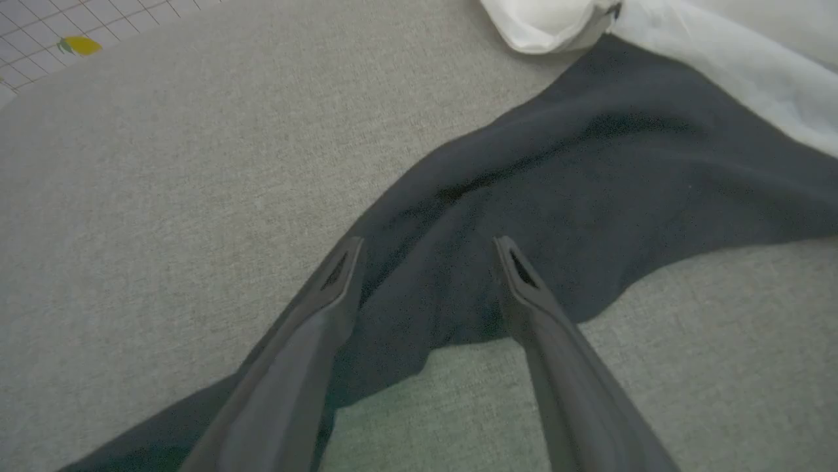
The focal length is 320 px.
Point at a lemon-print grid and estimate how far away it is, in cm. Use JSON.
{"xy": [94, 21], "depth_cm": 62.8}
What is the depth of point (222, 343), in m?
0.135
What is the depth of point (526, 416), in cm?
11.4
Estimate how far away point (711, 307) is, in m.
0.119
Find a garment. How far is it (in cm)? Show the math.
Pixel: (630, 174)
Edge pixels: (514, 109), (591, 316)
Size in pixels = sqrt((591 - 514)^2 + (316 - 109)^2) = 221 px
Real size ≈ 10.1 cm
Distance from the camera = focal length * real size / size in pixels = 320 * 10.1 / 221 = 14.6 cm
